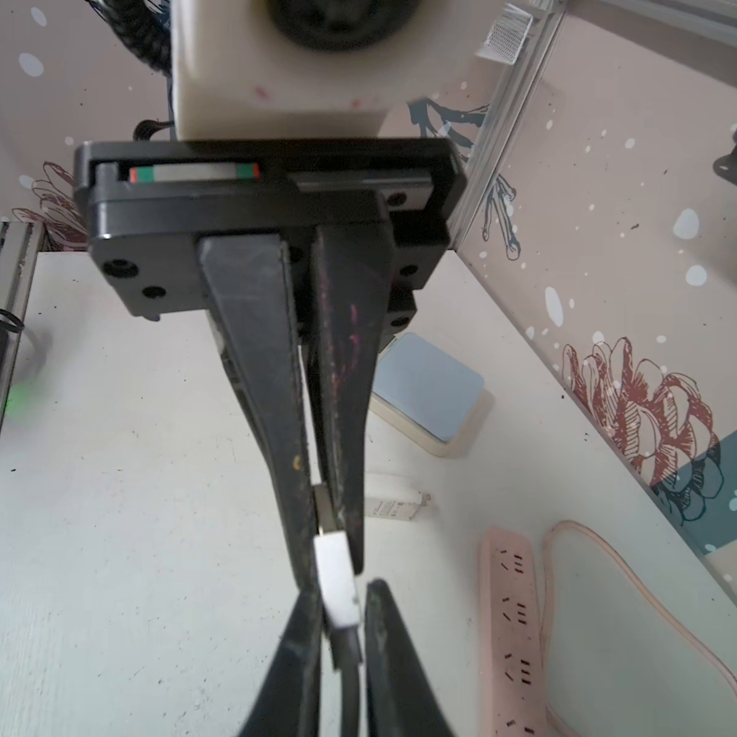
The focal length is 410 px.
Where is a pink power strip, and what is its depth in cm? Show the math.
Pixel: (508, 658)
Edge pixels: (480, 632), (538, 632)
Span in pixels = 538 - 480 = 58 px
Real span ≈ 5.1 cm
Depth = focal length · real span / span in pixels = 410 · 5.1 / 58 = 36.1 cm
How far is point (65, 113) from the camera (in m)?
0.540
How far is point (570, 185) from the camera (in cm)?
64.8
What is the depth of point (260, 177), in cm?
10.3
